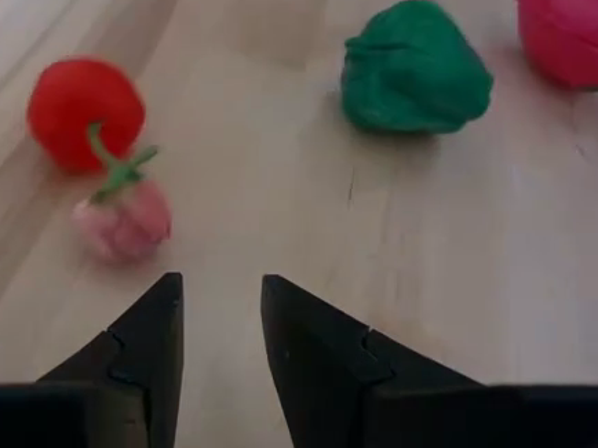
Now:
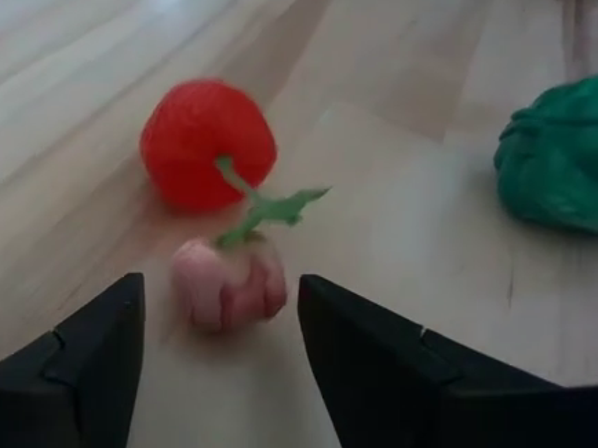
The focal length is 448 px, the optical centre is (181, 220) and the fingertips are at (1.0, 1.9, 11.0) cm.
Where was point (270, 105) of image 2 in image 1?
[147, 62]
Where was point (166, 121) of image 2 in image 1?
[42, 101]
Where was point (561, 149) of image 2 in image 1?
[377, 71]
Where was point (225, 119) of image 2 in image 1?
[93, 91]
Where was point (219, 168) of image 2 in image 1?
[89, 138]
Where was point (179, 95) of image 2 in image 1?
[51, 76]
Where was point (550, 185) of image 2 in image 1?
[371, 101]
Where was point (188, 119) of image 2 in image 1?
[60, 96]
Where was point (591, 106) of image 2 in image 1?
[395, 32]
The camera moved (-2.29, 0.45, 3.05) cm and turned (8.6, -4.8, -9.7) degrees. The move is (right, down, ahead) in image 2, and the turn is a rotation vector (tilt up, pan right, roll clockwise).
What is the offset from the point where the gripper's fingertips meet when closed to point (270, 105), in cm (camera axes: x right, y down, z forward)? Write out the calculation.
Match in image 1: (147, 62)
Lens distortion: small
Corrected for the turn = (147, 62) rotated by (-8.6, 4.8, 9.7) degrees = (206, 134)
Parallax in x = 206 - 270 = -64 px
Pixels from centre = 206 - 181 = 25 px
Depth = (focal length * move right - pixels from centre * move ahead) / parallax = (448 * (-2.29) - 25 * 3.05) / (-64) = (-1025.92 - 76.25) / (-64) = -1102.17 / (-64) = 17.2 cm
Right of the camera = (x - centre x) * depth / focal length = (270 - 181) * 17.2 / 448 = 3.4 cm
Down from the camera = (y - centre y) * depth / focal length = (105 - 220) * 17.2 / 448 = -4.4 cm
Offset = (right, down, depth) - fingertips = (3.4, -4.4, 17.2) - (1.0, 1.9, 11.0) = (2.4, -6.3, 6.2) cm
Is that point where the fingertips would close? no
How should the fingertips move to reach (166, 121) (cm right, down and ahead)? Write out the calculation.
Match in image 1: (42, 101)
Lens distortion: small
Corrected for the turn = (42, 101) rotated by (-8.6, 4.8, 9.7) degrees = (101, 155)
Parallax in x = 101 - 166 = -65 px
Pixels from centre = 101 - 181 = -80 px
Depth = (focal length * move right - pixels from centre * move ahead) / parallax = (448 * (-2.29) - (-80) * 3.05) / (-65) = (-1025.92 - (-244)) / (-65) = -781.92 / (-65) = 12.0 cm
Right of the camera = (x - centre x) * depth / focal length = (166 - 181) * 12.0 / 448 = -0.4 cm
Down from the camera = (y - centre y) * depth / focal length = (121 - 220) * 12.0 / 448 = -2.7 cm
Offset = (right, down, depth) - fingertips = (-0.4, -2.7, 12.0) - (1.0, 1.9, 11.0) = (-1.4, -4.6, 1.0) cm
Is that point where the fingertips would close? no
